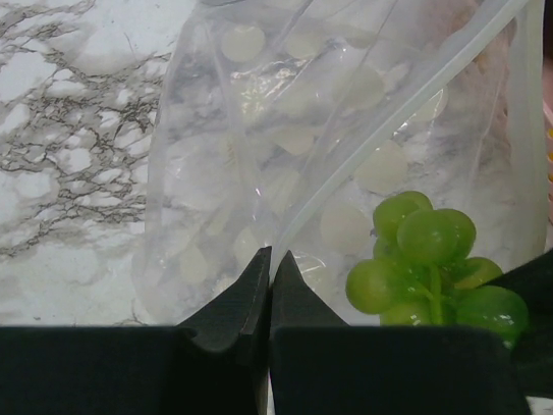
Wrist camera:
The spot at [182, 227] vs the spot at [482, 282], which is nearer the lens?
The spot at [482, 282].
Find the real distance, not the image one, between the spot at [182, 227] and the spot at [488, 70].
About 280 millimeters.
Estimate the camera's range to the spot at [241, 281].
About 108 millimeters.
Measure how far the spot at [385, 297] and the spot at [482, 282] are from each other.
About 34 millimeters.
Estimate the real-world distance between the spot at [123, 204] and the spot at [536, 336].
About 321 millimeters.
